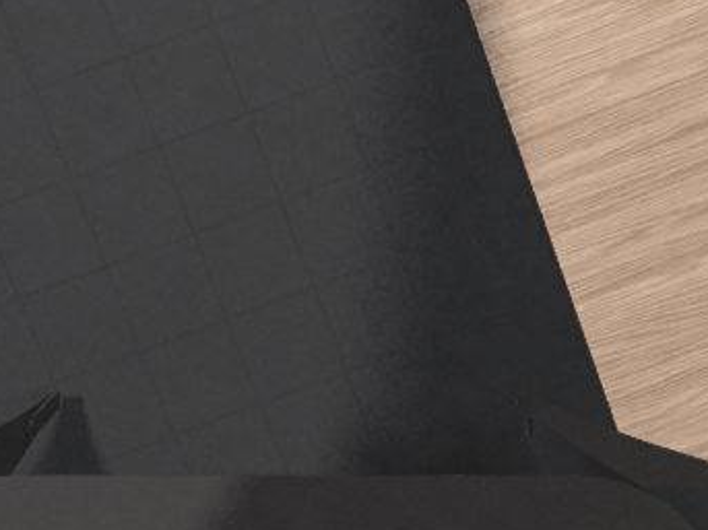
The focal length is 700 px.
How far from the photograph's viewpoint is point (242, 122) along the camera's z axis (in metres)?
0.166

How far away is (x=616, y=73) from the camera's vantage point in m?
0.782

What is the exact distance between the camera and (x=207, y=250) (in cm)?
17.2

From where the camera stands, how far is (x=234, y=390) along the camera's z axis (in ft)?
0.587

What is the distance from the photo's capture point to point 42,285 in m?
0.171
